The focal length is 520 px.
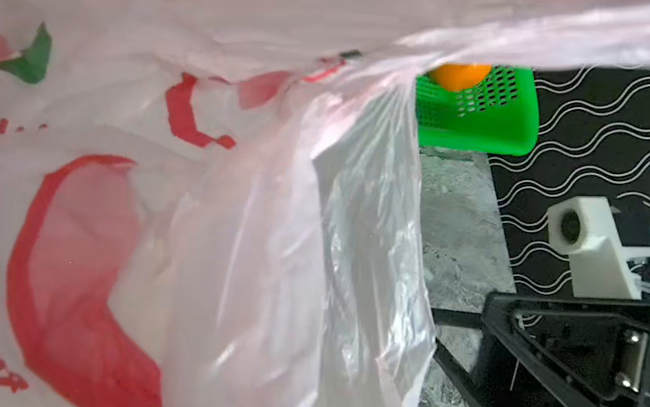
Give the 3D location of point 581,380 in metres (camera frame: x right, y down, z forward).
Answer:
(0.121, 0.081, 0.275)

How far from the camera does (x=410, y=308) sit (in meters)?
0.20

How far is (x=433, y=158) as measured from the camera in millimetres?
657

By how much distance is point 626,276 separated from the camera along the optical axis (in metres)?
0.31

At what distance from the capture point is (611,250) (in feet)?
1.06

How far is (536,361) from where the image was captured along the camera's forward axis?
10.86 inches

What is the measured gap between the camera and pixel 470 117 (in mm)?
677

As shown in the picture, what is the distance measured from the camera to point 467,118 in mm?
675

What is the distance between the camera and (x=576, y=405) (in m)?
0.27

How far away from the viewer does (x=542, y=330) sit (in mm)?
287
